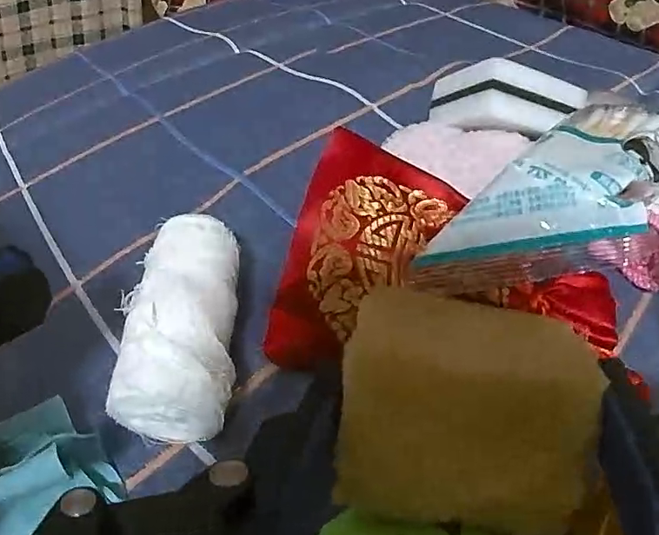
Relative to the camera, the point at 422,77 is deeper than the point at 276,264 by 11.3 centimetres.
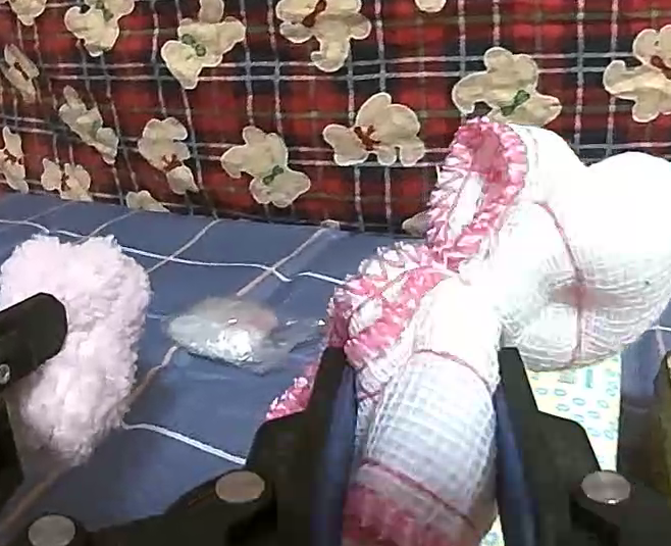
Relative to the camera, the point at 177,231 is deeper than the point at 553,539 by 44.6 centimetres.
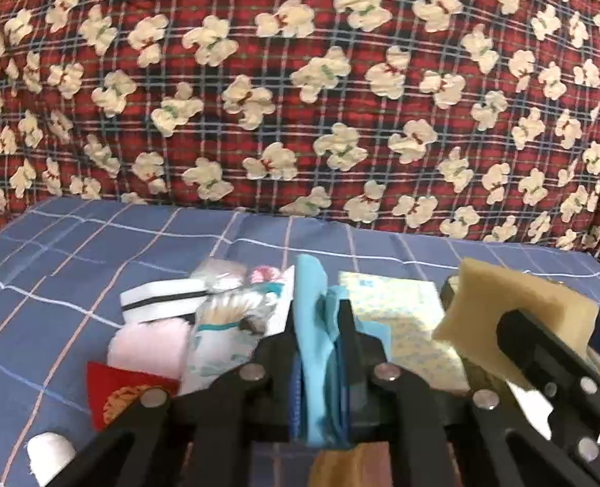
Relative to the camera, the point at 206,171 is deeper than the point at 181,27 by 11.3 centimetres.
